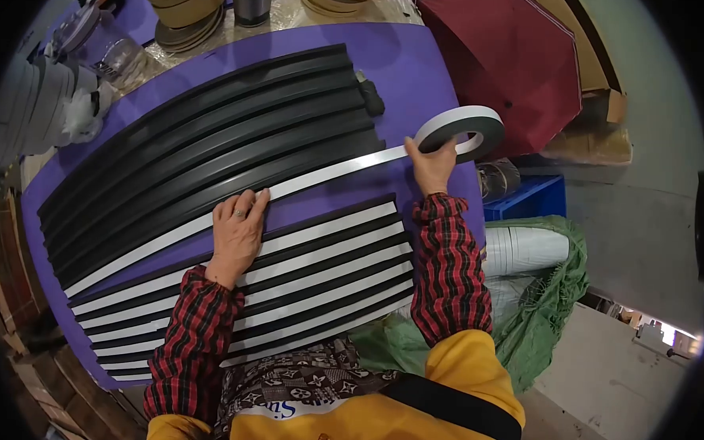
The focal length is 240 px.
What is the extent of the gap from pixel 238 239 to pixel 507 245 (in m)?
0.773

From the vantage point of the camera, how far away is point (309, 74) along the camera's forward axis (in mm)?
355

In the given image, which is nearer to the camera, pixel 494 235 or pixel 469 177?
pixel 469 177

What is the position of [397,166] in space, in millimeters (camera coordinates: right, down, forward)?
(84, -98, 438)

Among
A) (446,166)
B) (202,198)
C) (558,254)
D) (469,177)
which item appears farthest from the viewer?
(558,254)

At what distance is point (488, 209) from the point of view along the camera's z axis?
980mm

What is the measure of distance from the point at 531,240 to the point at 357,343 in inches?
31.59

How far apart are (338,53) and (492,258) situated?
0.731 metres

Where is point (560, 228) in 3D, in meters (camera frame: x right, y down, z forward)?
(0.698, 0.023, 0.592)

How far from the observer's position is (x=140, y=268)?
1.023 ft

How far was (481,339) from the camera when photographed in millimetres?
242

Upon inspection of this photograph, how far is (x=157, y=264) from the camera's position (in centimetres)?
31.9

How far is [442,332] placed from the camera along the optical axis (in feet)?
0.941

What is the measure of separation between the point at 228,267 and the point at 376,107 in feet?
1.162

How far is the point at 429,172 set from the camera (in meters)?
0.366

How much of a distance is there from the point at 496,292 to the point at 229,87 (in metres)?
1.131

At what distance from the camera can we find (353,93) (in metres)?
0.384

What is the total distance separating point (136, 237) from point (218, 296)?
198 mm

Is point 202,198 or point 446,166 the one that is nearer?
point 202,198

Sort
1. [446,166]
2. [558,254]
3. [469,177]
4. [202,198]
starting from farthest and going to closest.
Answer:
[558,254] → [469,177] → [446,166] → [202,198]

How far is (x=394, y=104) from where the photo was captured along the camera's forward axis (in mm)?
409

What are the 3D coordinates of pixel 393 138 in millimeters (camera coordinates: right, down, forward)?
(74, -145, 413)

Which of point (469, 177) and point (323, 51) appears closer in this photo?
point (323, 51)
